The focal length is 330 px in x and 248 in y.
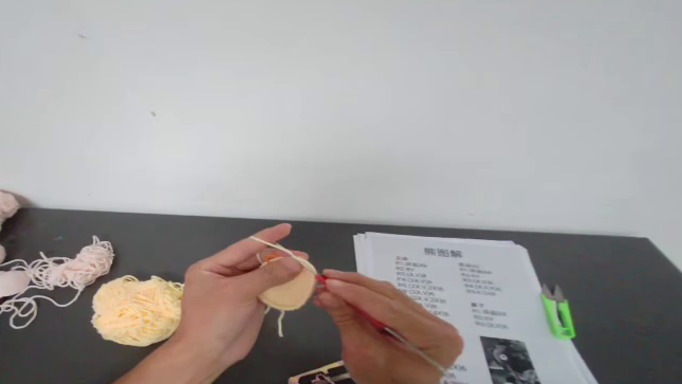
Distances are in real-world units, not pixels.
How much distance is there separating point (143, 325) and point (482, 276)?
0.422 m

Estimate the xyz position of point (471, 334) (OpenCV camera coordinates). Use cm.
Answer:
(14.7, 21.0, 37.3)

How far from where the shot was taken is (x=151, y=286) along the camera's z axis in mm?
301

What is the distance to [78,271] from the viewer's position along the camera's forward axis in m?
0.306

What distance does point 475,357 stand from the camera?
1.144 ft

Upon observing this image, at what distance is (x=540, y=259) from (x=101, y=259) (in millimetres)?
619

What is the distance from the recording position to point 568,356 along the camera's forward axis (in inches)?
14.87

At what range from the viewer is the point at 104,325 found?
24.3 cm

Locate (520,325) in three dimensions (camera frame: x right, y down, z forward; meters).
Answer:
(0.204, 0.203, 0.401)

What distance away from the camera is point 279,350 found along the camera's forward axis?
31.7 cm

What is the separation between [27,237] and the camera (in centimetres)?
39.8

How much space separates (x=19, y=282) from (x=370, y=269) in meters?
0.451

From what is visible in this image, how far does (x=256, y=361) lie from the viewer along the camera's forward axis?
12.12 inches

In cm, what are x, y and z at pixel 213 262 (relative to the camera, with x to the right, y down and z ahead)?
(-9.6, 6.8, 23.1)

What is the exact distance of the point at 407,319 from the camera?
0.204 meters
